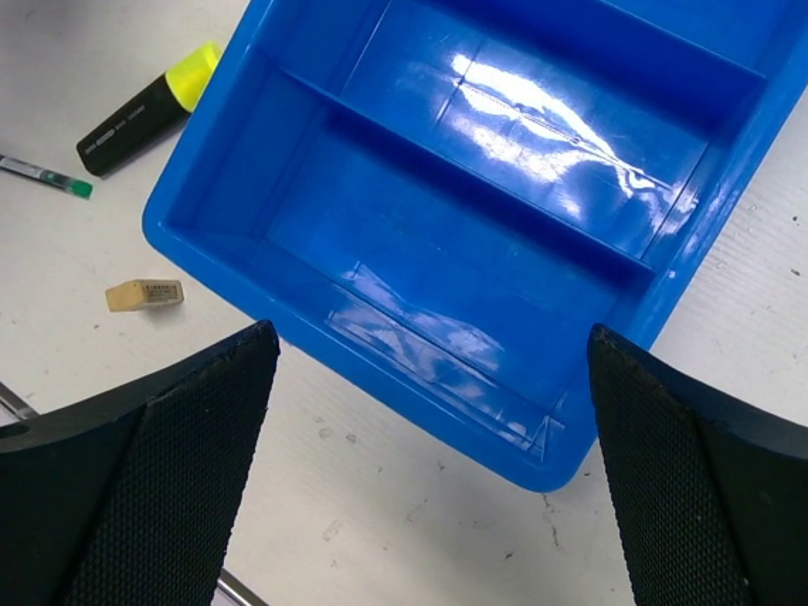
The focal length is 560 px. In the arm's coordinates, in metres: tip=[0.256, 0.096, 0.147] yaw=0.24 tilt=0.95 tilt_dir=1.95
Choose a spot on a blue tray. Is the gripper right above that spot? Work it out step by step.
Blue tray: at (471, 145)
Where the gripper would land: (492, 321)
Offset right in the image ≈ -0.010 m
Offset up in the image ≈ 0.090 m
Image right, in the arm's axes = (cos(yaw), sin(yaw)) = (cos(0.24), sin(0.24)) = (0.971, 0.238)
Image up, in the arm's axes = (-sin(yaw), cos(yaw)) = (-0.238, 0.971)
Move = offset right × image right + offset up × image up = -0.010 × (0.971, 0.238) + 0.090 × (-0.238, 0.971) = (-0.031, 0.085) m
Goal = tip + move = (0.256, 0.096) + (-0.031, 0.085) = (0.225, 0.181) m
Distance to move = √((-0.031)² + 0.085²) = 0.090 m
Lined up (within 0.02 m)? 0.090 ≥ 0.02, so no
